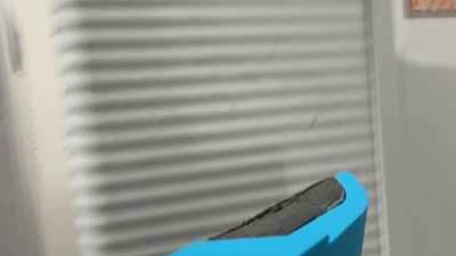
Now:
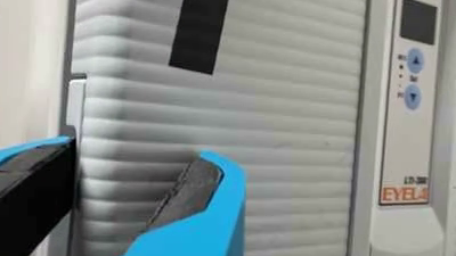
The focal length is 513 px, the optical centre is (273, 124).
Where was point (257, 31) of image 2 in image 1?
out of view
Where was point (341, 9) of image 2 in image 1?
out of view
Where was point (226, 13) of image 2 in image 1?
out of view
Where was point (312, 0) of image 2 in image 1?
out of view
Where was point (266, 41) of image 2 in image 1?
out of view
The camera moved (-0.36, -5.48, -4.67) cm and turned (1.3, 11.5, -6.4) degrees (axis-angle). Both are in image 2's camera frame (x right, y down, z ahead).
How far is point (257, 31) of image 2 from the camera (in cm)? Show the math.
Match in image 1: out of view, so can't triangulate
Depth ≈ 14.5 cm
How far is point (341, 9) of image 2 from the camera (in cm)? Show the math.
Match in image 1: out of view, so can't triangulate
Depth ≈ 16.3 cm
